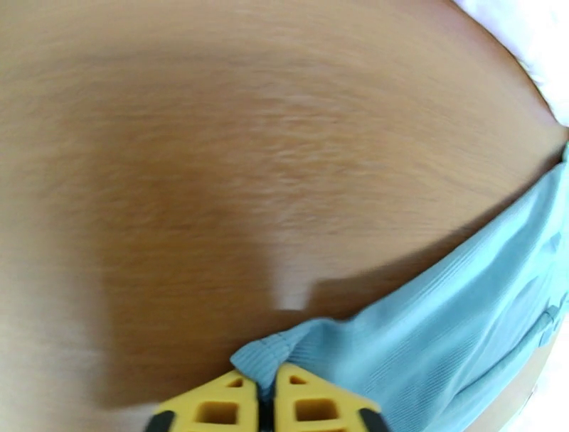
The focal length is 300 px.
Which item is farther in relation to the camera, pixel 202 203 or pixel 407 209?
pixel 407 209

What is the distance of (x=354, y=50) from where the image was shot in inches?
3.06

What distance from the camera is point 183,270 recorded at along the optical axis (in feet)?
0.25

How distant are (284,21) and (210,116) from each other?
0.118 ft

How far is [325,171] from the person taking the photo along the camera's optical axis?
3.25 inches

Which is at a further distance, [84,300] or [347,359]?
[347,359]

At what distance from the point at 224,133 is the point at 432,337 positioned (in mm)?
106

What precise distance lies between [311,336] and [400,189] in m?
0.06

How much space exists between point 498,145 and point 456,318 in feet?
0.28

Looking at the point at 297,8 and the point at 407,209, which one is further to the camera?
the point at 407,209

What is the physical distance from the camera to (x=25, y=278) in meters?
0.06

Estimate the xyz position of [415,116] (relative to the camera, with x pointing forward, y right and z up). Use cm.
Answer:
(8.9, 4.9, 3.7)

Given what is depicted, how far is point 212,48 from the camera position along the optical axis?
2.58 inches

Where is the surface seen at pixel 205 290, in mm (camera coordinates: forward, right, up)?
(78, -18, -18)

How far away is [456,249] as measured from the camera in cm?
10.6

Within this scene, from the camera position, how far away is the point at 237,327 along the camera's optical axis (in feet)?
0.27

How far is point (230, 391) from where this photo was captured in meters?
0.07

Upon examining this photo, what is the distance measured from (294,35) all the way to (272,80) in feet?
0.05

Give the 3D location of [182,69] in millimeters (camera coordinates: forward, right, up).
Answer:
(65, -22, 38)

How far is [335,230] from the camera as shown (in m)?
0.09

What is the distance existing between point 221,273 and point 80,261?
0.128 ft
